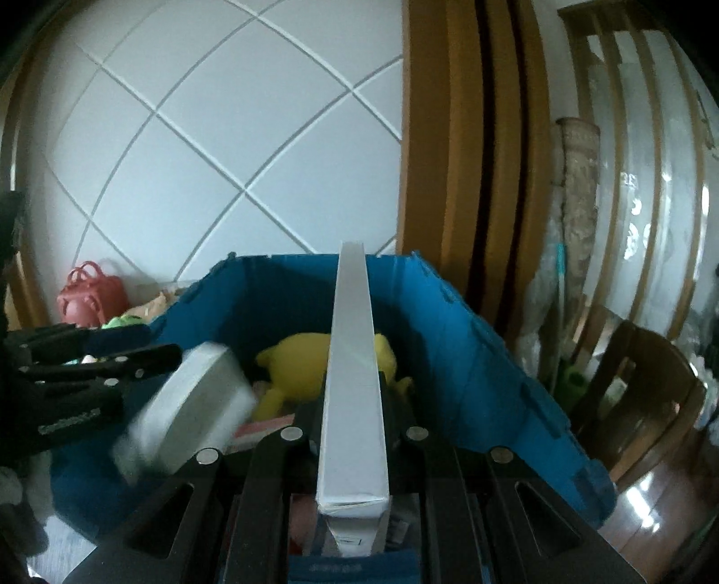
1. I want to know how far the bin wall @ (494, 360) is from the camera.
24.9 cm
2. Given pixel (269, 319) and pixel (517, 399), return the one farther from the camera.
pixel (269, 319)
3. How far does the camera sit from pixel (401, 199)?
68.9 cm
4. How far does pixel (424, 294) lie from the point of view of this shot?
46.9 cm
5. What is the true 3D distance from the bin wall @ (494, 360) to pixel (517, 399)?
5.4 cm
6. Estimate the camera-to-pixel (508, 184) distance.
64.4 cm
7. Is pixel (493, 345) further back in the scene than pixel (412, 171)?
no
